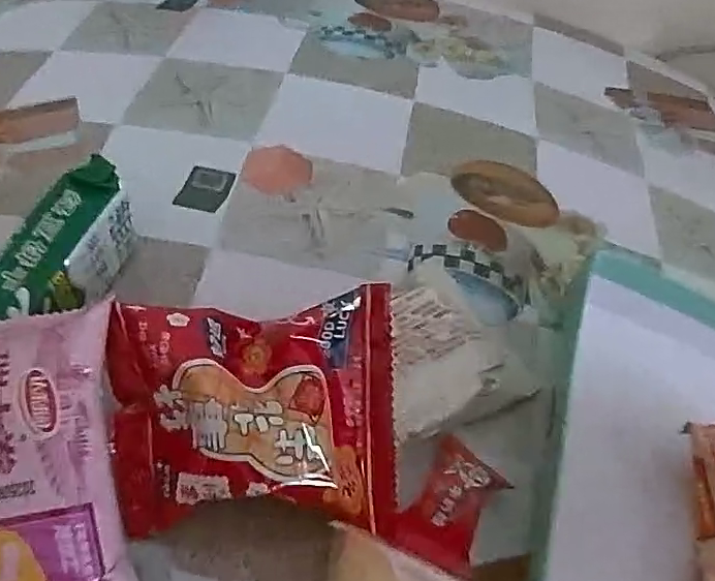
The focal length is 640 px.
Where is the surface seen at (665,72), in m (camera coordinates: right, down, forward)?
(0.213, -0.169, 0.400)

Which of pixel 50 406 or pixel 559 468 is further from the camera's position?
pixel 559 468

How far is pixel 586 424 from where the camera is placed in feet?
0.73

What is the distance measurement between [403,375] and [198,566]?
0.289 ft

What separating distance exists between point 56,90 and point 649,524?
0.34 meters

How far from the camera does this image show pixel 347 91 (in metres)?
0.32

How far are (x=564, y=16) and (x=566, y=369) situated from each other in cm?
32.4

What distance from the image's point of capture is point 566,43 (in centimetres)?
39.1

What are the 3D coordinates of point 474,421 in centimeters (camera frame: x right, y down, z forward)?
(4.2, 4.6, 21.9)

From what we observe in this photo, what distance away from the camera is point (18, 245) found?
18.4 centimetres

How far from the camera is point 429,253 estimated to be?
26.1 centimetres

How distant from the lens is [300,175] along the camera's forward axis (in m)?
0.28

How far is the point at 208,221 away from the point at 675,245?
22.6 centimetres

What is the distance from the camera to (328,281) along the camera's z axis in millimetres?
244

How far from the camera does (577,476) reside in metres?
0.21

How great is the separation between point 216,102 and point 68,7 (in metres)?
0.15

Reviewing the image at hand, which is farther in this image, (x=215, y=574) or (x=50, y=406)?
(x=215, y=574)

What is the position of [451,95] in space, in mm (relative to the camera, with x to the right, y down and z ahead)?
(49, -108, 332)

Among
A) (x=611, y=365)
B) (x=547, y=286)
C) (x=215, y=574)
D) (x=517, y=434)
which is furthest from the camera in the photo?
(x=547, y=286)

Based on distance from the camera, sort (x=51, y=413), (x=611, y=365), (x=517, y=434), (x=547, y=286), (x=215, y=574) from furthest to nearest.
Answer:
(x=547, y=286) > (x=611, y=365) > (x=517, y=434) > (x=215, y=574) > (x=51, y=413)

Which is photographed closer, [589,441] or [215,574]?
[215,574]

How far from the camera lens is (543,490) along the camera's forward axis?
190mm

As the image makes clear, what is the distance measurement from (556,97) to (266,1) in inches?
7.17
